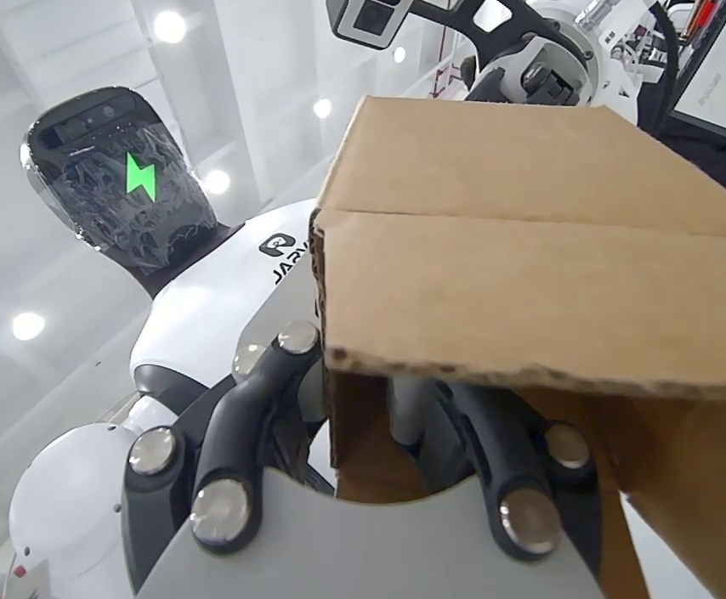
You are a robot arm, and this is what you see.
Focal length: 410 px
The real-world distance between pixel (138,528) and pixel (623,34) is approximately 28.7 cm.
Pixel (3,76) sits 265.4 cm from the camera.
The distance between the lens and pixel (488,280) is 6.0 cm.
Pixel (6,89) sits 270.3 cm from the camera.
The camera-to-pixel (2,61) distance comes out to 260.3 cm.
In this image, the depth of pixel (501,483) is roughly 6.3 cm.
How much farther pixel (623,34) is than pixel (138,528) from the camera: 12.8 cm.
